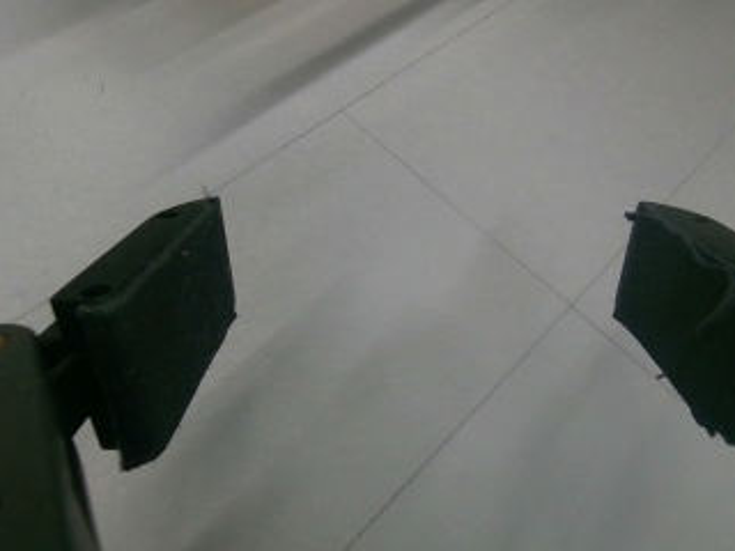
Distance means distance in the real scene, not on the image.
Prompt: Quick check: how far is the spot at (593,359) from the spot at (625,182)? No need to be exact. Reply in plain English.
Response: The vector from the spot at (593,359) to the spot at (625,182) has a length of 6 cm.

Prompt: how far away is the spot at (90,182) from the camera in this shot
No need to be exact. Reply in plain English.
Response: Seen from the camera, the spot at (90,182) lies at a depth of 14 cm.

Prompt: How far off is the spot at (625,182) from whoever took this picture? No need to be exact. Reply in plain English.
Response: The depth of the spot at (625,182) is 15 cm.

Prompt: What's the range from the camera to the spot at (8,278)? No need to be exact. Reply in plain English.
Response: Along the camera's viewing axis, the spot at (8,278) is 13 cm out.

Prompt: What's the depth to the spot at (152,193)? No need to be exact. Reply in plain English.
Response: The camera is separated from the spot at (152,193) by 14 cm.

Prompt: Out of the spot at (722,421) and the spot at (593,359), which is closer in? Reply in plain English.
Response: In this photo, of the spot at (722,421) and the spot at (593,359), the one closer to the camera is the spot at (722,421).

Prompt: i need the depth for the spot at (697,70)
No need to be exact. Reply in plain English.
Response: The camera sees the spot at (697,70) at a depth of 17 cm.

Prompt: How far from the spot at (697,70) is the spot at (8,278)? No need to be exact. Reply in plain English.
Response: The spot at (8,278) and the spot at (697,70) are 23 cm apart.

